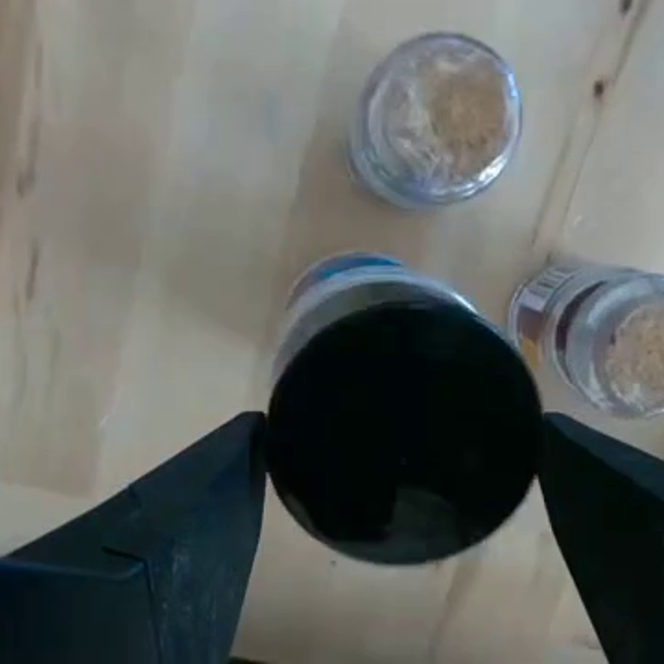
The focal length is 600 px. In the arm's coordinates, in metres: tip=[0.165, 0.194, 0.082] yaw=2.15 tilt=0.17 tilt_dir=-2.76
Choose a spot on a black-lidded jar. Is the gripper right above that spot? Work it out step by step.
Black-lidded jar: pixel (404, 430)
Where the gripper would land: (406, 437)
Offset right in the picture ~ -0.002 m
Offset up in the picture ~ 0.005 m
Picture right, in the arm's axes = (cos(yaw), sin(yaw)) = (cos(2.15), sin(2.15)) = (-0.547, 0.837)
Picture up, in the arm's axes = (-sin(yaw), cos(yaw)) = (-0.837, -0.547)
Move = offset right * picture right + offset up * picture up = -0.002 * (-0.547, 0.837) + 0.005 * (-0.837, -0.547) = (-0.003, -0.004) m
Target = tip + move = (0.165, 0.194) + (-0.003, -0.004) = (0.162, 0.190) m
Distance to move = sqrt((-0.003)**2 + (-0.004)**2) = 0.005 m
Lined up (within 0.02 m)? 0.005 < 0.02, so yes
